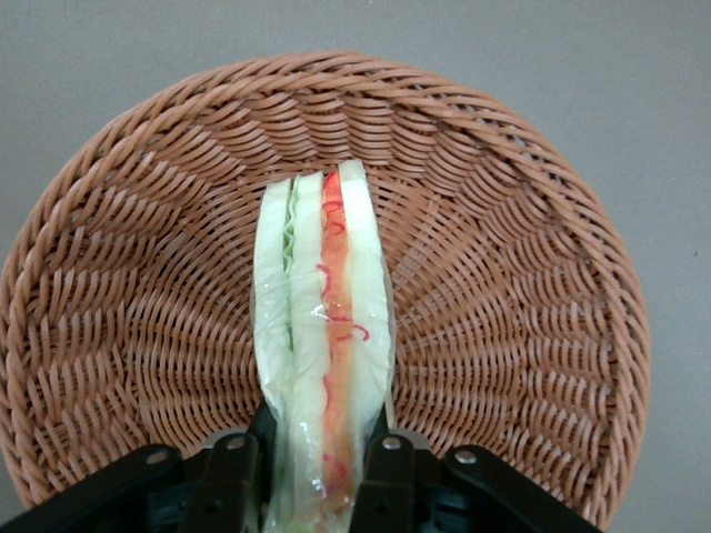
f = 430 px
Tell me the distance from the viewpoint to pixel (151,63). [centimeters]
22.3 cm.
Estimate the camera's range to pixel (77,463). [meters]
0.213 m.
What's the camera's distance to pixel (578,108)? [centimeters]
23.0 cm.
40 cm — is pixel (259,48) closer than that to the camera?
Yes.
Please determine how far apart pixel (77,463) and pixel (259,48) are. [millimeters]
230 mm.
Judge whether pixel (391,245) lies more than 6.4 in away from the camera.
Yes.
